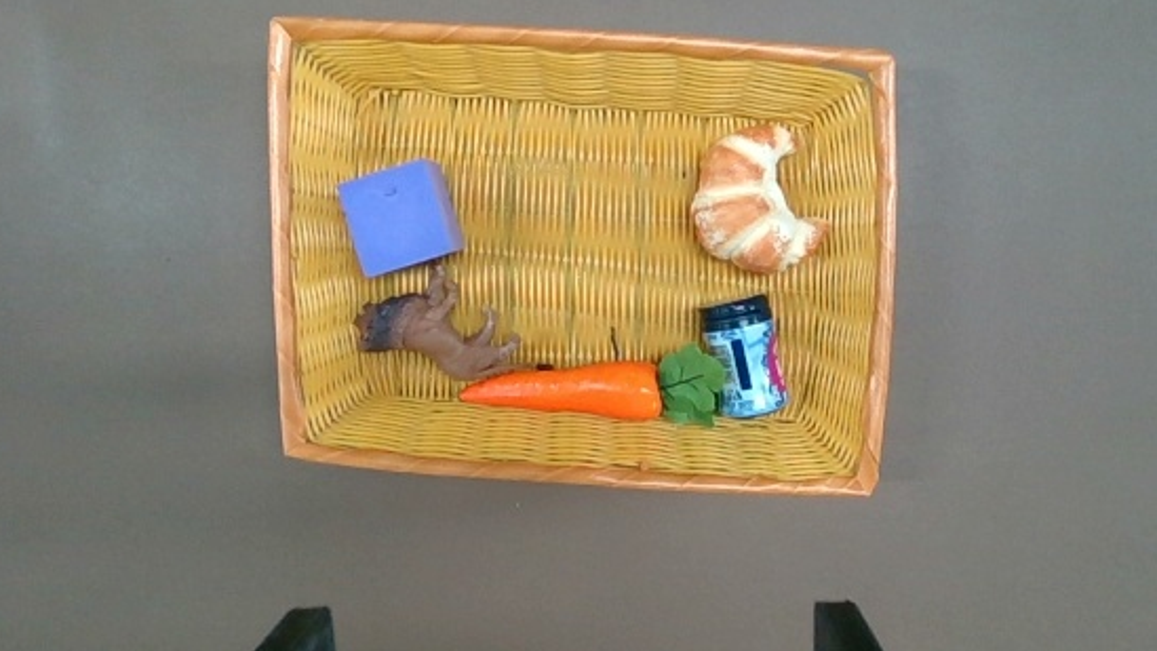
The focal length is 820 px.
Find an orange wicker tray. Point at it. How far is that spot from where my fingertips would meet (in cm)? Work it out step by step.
Where the fingertips would meet: at (577, 616), depth ≈ 16.4 cm
Orange wicker tray: at (567, 137), depth ≈ 57.3 cm
Ahead = object depth - fingertip depth = 57.3 - 16.4 = 40.9 cm
Right of the fingertips ≈ -3.3 cm
Down from the fingertips ≈ -18.7 cm
Straight-line distance = √(ahead² + right² + down²) = √(40.9² + (-3.3)² + (-18.7)²) = 45.1 cm
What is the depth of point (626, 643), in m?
0.603
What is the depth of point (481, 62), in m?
0.525
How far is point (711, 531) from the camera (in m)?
0.596
